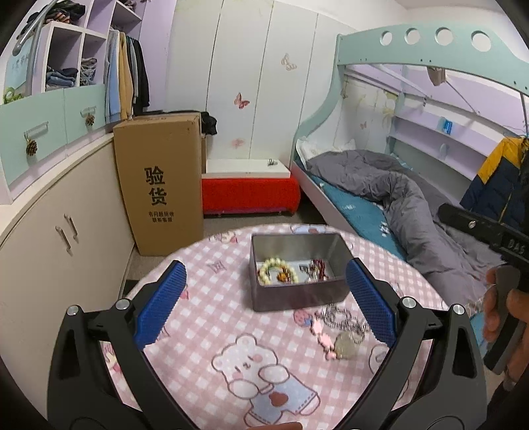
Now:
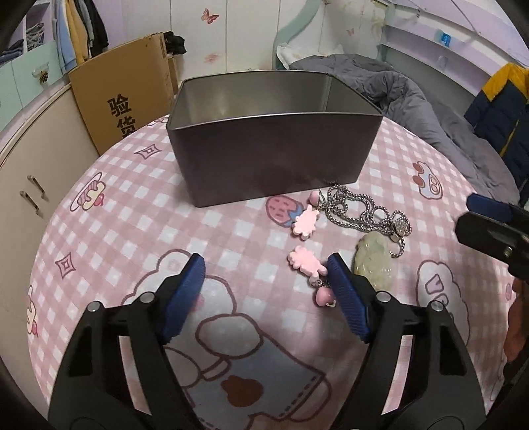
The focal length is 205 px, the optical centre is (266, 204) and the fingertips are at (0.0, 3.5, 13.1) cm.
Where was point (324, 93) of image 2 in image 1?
[331, 246]
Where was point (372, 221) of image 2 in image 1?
[348, 325]
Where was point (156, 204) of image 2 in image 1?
[231, 307]
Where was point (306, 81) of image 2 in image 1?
[324, 239]
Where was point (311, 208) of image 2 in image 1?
[316, 317]
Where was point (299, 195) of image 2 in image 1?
[311, 310]
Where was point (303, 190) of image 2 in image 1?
[313, 306]
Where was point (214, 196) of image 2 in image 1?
[267, 308]
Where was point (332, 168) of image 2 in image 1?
[330, 294]
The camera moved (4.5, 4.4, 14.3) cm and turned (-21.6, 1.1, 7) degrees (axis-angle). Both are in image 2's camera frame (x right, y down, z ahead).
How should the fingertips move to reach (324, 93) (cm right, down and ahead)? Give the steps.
In image 1: (331, 246)
Lens distortion: too large to triangulate
Estimated depth ≈ 18.4 cm
Right of the camera ≈ 6.0 cm
Down from the camera ≈ -11.5 cm
From the fingertips = (right, down, depth) - fingertips = (6.0, -11.5, 18.4) - (0.0, 3.5, 13.1) = (6.0, -15.0, 5.3) cm
Between the fingers? no
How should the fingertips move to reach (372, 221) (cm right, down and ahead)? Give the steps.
In image 1: (348, 325)
Lens distortion: too large to triangulate
Estimated depth ≈ 14.3 cm
Right of the camera ≈ 8.2 cm
Down from the camera ≈ 1.3 cm
From the fingertips = (right, down, depth) - fingertips = (8.2, 1.3, 14.3) - (0.0, 3.5, 13.1) = (8.2, -2.2, 1.2) cm
Between the fingers? no
